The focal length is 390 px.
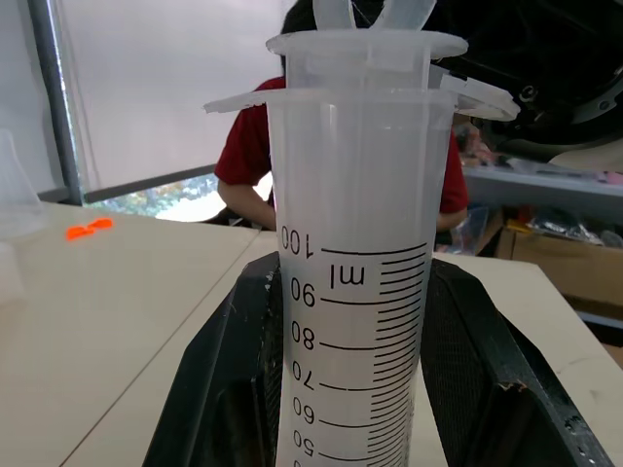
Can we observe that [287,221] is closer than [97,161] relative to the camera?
Yes

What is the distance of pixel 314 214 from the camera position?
73mm

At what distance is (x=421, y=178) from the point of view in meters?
0.072

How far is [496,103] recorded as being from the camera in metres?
0.086

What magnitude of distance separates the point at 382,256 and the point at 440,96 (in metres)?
0.031

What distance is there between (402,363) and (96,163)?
36.70 inches

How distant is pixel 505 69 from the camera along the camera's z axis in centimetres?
9.5

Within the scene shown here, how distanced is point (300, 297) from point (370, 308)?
15 mm

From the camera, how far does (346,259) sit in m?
0.073

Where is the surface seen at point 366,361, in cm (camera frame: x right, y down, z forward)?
(1.1, 2.6, 8.0)

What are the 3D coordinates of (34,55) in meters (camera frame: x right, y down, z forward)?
(-0.529, -0.343, 0.720)

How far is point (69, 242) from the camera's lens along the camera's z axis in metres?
0.508

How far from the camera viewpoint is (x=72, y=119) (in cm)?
78.3

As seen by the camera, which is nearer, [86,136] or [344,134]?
[344,134]

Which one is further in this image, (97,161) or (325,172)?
(97,161)

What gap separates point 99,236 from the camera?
533 mm

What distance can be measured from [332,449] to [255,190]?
33.35 inches

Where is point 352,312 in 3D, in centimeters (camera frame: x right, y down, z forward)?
(0.8, 1.5, 7.7)

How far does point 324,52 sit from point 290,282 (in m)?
0.045

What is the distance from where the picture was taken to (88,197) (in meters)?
0.833

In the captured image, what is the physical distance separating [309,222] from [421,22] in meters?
0.043
